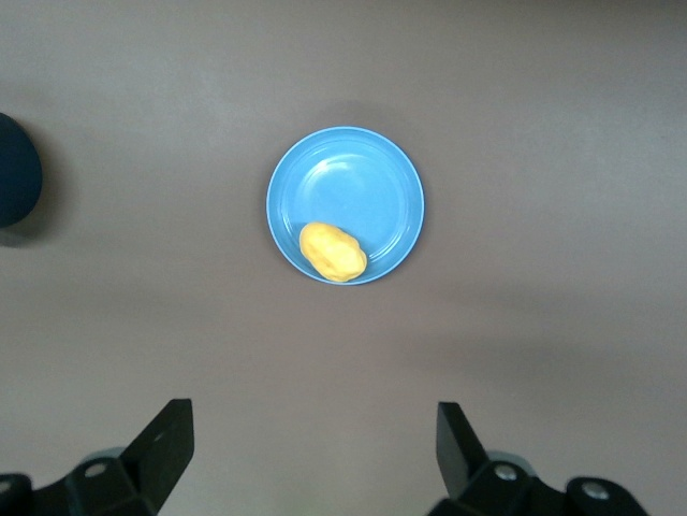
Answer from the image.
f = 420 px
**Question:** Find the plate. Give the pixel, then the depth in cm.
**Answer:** column 365, row 183, 53 centimeters

